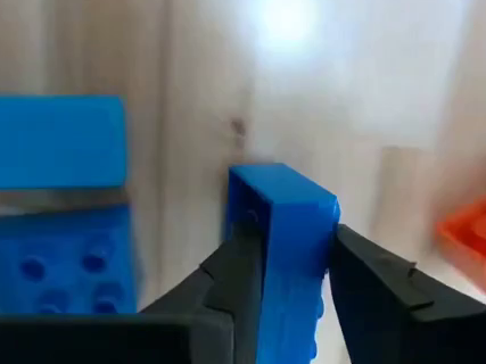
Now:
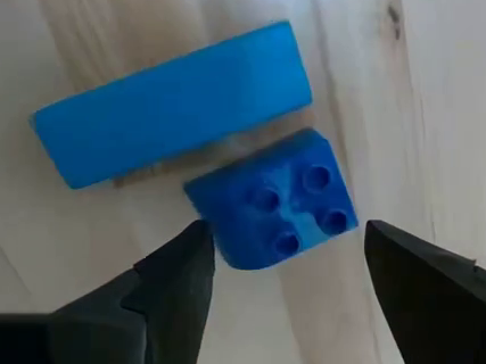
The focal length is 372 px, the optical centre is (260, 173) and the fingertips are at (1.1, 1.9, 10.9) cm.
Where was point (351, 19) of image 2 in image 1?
[195, 117]
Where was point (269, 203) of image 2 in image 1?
[38, 271]
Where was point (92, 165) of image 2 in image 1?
out of view
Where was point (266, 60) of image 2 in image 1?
[86, 131]
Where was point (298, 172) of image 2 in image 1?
[86, 248]
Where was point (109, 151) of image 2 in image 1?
out of view
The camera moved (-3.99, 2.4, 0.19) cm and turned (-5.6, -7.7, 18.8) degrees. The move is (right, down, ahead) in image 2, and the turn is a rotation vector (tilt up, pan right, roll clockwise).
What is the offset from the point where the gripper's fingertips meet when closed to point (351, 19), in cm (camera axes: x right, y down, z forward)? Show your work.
Same point in image 1: (195, 117)
Lens distortion: small
Corrected for the turn = (195, 117) rotated by (5.6, 7.7, -18.8) degrees = (224, 97)
Shift in x = 224 − 351 = -127 px
Pixels from centre = 224 − 260 = -36 px
Depth = (focal length × move right − pixels from centre × move ahead) / shift = (372 × (-3.99) − (-36) × 0.19) / (-127) = (-1484.28 − (-6.84)) / (-127) = -1477.44 / (-127) = 11.6 cm
Right of the camera = (x − centre x) × depth / focal length = (351 − 260) × 11.6 / 372 = 2.8 cm
Down from the camera = (y − centre y) × depth / focal length = (19 − 173) × 11.6 / 372 = -4.8 cm
Offset = (right, down, depth) − fingertips = (2.8, -4.8, 11.6) − (1.1, 1.9, 10.9) = (1.7, -6.7, 0.7) cm
Between the fingers? no
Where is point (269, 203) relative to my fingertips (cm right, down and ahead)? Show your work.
Same point in image 1: (38, 271)
Lens distortion: small
Corrected for the turn = (38, 271) rotated by (5.6, 7.7, -18.8) degrees = (138, 281)
Shift in x = 138 − 269 = -131 px
Pixels from centre = 138 − 260 = -122 px
Depth = (focal length × move right − pixels from centre × move ahead) / shift = (372 × (-3.99) − (-122) × 0.19) / (-131) = (-1484.28 − (-23.18)) / (-131) = -1461.1 / (-131) = 11.2 cm
Right of the camera = (x − centre x) × depth / focal length = (269 − 260) × 11.2 / 372 = 0.3 cm
Down from the camera = (y − centre y) × depth / focal length = (203 − 173) × 11.2 / 372 = 0.9 cm
Offset = (right, down, depth) − fingertips = (0.3, 0.9, 11.2) − (1.1, 1.9, 10.9) = (-0.8, -1.0, 0.3) cm
Between the fingers? maybe
